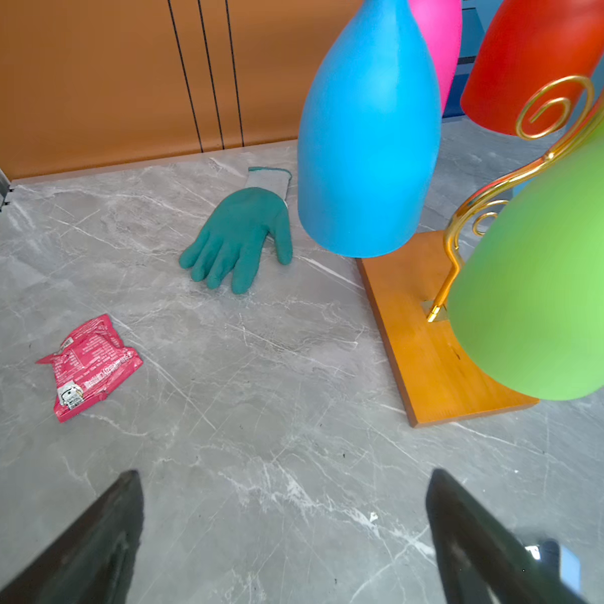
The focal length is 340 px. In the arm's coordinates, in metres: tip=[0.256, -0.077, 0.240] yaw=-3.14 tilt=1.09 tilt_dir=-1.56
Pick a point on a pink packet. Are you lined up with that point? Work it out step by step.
Pink packet: pixel (94, 363)
Where the gripper would land, going straight down: (283, 536)
Error right in the image ≈ -0.195 m
Error up in the image ≈ 0.139 m
Image right, in the arm's axes = (cos(yaw), sin(yaw)) = (cos(-3.14), sin(-3.14)) = (-1.000, -0.002)
Image up, in the arm's axes = (-sin(yaw), cos(yaw)) = (0.002, -1.000)
Move = error right × image right + error up × image up = -0.195 × (-1.000, -0.002) + 0.139 × (0.002, -1.000) = (0.195, -0.139) m
Goal = tip + move = (0.256, -0.077) + (0.195, -0.139) = (0.451, -0.216) m
Length of the move = √(0.195² + (-0.139)²) = 0.239 m
Lined up (within 0.02 m)? 0.239 ≥ 0.02, so no
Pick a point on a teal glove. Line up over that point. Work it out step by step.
Teal glove: pixel (248, 215)
Where the gripper would land, going straight down: (283, 536)
Error right in the image ≈ -0.045 m
Error up in the image ≈ 0.334 m
Image right, in the arm's axes = (cos(yaw), sin(yaw)) = (cos(-3.14), sin(-3.14)) = (-1.000, -0.002)
Image up, in the arm's axes = (-sin(yaw), cos(yaw)) = (0.002, -1.000)
Move = error right × image right + error up × image up = -0.045 × (-1.000, -0.002) + 0.334 × (0.002, -1.000) = (0.046, -0.334) m
Goal = tip + move = (0.256, -0.077) + (0.046, -0.334) = (0.302, -0.411) m
Length of the move = √(0.046² + (-0.334)²) = 0.337 m
Lined up before moving (within 0.02 m)? 0.337 ≥ 0.02, so no
